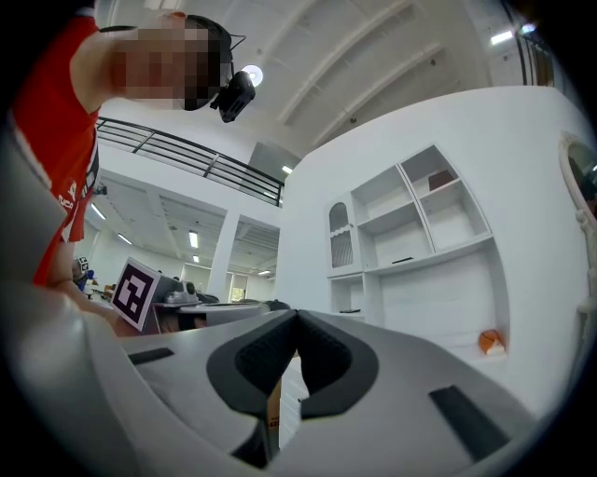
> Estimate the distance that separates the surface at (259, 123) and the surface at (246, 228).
3.12m
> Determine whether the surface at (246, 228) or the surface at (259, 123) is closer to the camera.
the surface at (246, 228)
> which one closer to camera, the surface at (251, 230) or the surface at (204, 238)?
the surface at (251, 230)
